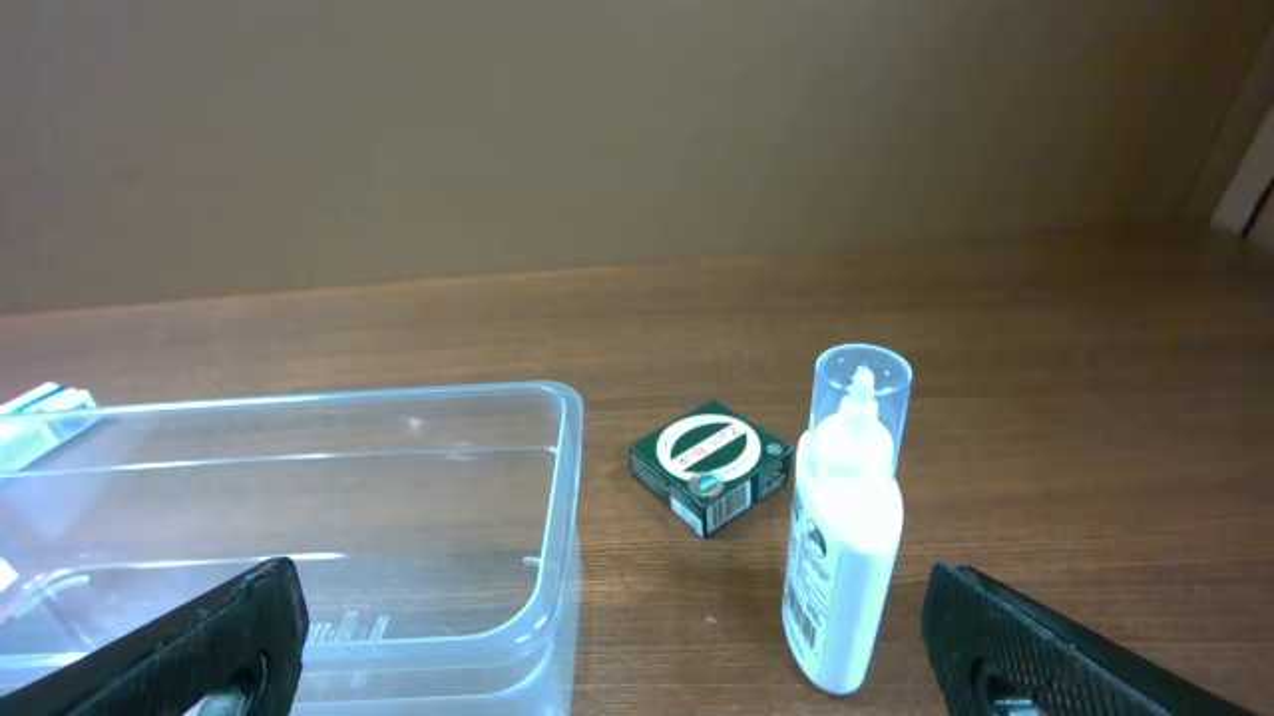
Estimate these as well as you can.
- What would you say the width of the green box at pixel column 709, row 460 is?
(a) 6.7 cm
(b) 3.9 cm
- a
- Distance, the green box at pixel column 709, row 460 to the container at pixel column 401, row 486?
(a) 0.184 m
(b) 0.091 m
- a
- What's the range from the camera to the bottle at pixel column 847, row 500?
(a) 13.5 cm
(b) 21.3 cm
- b
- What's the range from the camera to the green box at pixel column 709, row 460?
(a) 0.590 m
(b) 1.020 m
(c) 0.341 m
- c
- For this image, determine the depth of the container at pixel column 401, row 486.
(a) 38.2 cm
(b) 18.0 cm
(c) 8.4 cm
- a
